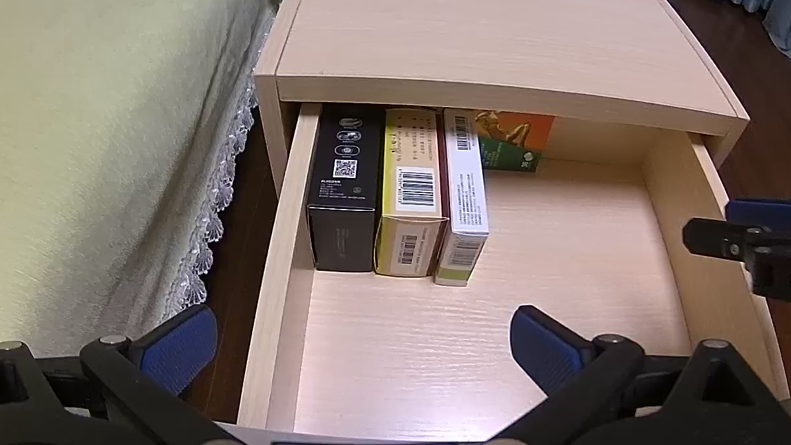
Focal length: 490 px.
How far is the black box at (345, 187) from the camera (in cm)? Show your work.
Actual size ≈ 4.6 cm
Edge pixels: (309, 186), (379, 189)
Size in the image = √((379 - 309)² + (189 - 186)²) = 70 px
Depth = focal length · actual size / size in the image = 490 · 4.6 / 70 = 32.2 cm
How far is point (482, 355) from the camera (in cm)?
32.7
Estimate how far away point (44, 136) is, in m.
0.372
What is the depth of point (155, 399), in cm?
7.1
